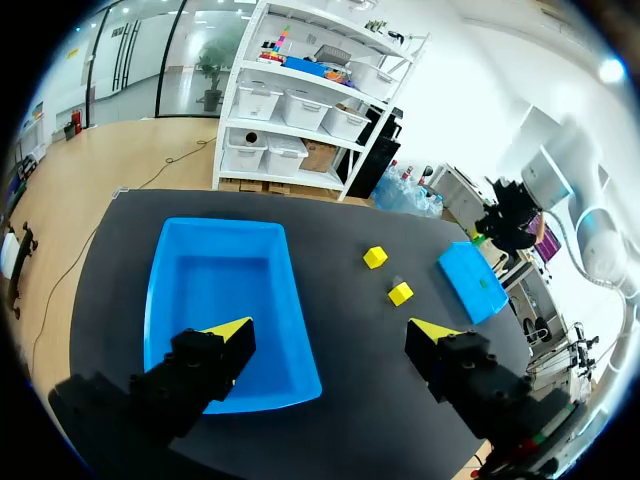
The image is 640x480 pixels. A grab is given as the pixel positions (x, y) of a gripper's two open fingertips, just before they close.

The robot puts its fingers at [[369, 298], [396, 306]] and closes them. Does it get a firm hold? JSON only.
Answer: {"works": false, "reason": "finger_hits_object"}

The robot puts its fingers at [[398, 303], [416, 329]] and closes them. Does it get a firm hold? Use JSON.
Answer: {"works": false, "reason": "finger_hits_object"}

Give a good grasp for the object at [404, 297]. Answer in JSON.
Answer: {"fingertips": [[388, 283], [407, 308]]}

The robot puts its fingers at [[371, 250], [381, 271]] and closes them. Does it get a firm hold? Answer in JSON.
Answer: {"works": true}

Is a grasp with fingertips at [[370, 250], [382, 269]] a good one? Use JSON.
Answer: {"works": true}

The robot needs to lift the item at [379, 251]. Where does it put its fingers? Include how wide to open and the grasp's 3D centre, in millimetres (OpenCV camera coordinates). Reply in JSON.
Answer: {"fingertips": [[354, 254], [390, 268]], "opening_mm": 85, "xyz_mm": [88, 35, 420]}

